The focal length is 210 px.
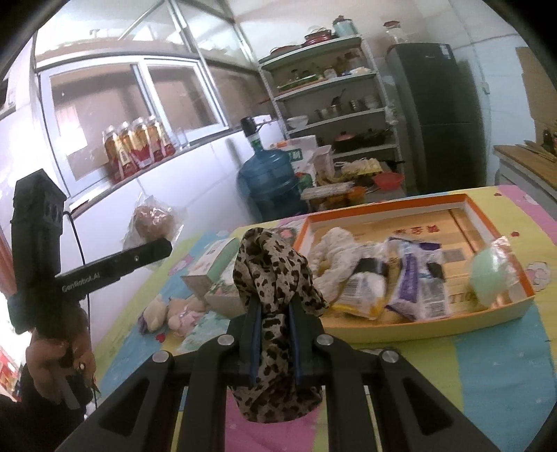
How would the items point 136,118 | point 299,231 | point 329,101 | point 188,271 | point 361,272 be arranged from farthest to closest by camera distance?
point 329,101 → point 136,118 → point 299,231 → point 188,271 → point 361,272

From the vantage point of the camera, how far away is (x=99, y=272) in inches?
4.08

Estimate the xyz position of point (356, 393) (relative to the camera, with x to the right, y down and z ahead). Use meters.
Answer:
(0.024, 0.045, 0.049)

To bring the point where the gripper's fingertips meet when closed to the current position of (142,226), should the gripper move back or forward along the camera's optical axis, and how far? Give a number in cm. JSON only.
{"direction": "forward", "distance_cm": 4.2}

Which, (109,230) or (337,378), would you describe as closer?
(337,378)

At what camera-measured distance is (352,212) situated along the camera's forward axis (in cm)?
34.3

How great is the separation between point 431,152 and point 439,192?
0.384m

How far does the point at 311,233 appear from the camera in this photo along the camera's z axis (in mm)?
374

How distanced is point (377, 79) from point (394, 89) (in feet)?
0.919

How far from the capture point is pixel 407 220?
0.985 ft

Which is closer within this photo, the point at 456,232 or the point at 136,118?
the point at 456,232

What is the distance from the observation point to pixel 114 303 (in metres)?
0.422

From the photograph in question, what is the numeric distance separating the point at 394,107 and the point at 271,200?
4.611ft

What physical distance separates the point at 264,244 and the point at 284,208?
0.992 meters

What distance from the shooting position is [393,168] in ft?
5.494

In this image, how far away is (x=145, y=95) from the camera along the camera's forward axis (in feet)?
2.034

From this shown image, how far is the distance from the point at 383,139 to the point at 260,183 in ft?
4.453

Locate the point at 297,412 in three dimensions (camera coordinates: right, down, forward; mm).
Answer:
(11, 83, 80)

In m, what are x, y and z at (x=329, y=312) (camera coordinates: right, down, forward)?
(0.060, 0.078, 0.226)

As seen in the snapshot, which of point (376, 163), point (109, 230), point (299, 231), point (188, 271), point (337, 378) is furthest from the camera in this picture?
point (376, 163)

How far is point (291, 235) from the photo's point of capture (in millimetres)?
312

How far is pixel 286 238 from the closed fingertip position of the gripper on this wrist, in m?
0.179

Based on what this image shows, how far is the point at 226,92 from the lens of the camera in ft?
4.338

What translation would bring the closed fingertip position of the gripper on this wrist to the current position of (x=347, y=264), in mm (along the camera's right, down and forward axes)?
(75, -13, 90)

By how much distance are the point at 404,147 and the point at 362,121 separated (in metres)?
0.492

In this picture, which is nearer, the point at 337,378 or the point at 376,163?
the point at 337,378

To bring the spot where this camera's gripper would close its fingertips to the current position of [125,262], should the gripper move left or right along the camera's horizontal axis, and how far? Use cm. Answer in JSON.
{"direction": "left", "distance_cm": 11.5}
